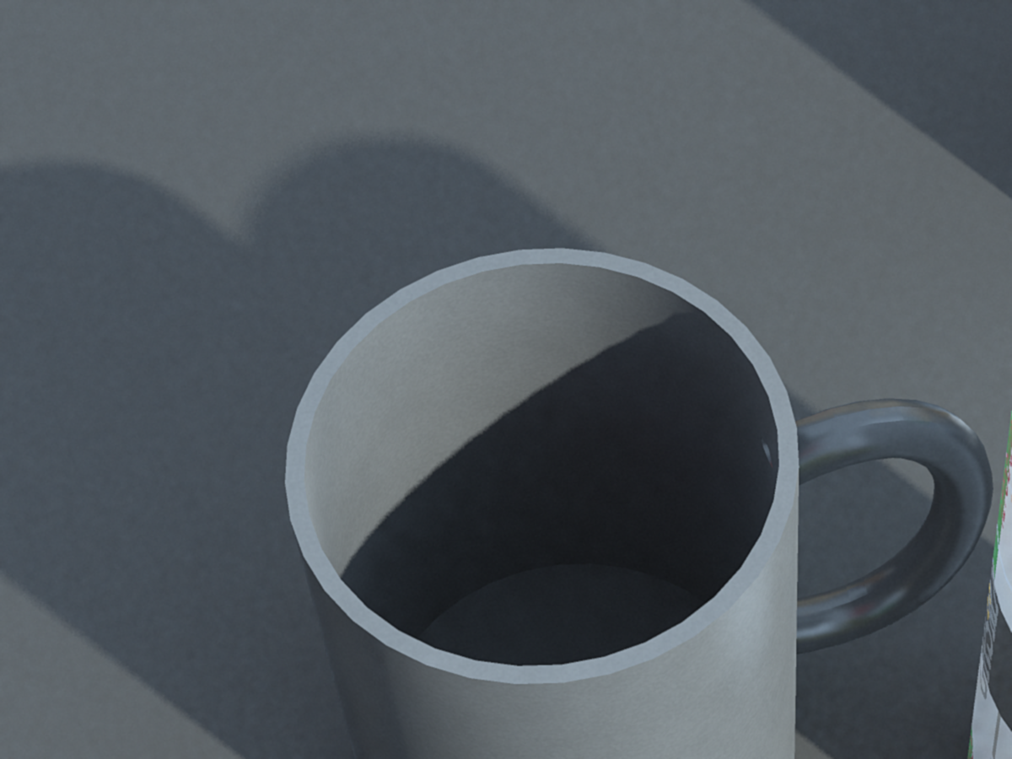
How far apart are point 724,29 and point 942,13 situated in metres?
0.05

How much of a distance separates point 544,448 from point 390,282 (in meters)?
0.09

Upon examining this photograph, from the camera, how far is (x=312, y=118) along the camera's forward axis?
61.9 cm

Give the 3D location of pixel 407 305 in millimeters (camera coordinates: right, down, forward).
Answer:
(-16, -12, 465)

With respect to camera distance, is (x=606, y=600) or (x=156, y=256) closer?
(x=606, y=600)

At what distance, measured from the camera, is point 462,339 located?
18.90 inches

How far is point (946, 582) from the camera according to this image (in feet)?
1.66

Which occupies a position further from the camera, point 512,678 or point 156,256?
point 156,256

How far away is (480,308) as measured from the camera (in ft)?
1.56

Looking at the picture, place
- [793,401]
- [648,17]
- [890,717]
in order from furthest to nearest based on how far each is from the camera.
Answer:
[648,17] > [793,401] > [890,717]

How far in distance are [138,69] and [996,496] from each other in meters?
0.21

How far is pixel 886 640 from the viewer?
1.765 feet

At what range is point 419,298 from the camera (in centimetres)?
46.6

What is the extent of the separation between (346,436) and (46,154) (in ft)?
0.57

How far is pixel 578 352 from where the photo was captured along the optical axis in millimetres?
487

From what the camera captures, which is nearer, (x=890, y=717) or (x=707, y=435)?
(x=707, y=435)

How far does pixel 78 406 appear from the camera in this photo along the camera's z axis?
22.91 inches

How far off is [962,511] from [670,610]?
7.5 centimetres

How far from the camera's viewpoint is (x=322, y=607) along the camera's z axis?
44.7 cm

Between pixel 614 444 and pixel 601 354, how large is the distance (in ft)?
0.09

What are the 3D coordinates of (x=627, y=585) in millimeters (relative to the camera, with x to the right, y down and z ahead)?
(23, 39, 544)

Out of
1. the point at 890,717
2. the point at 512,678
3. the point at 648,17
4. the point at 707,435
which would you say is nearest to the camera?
the point at 512,678

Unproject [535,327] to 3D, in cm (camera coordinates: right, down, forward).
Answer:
(0.5, -0.9, 48.2)
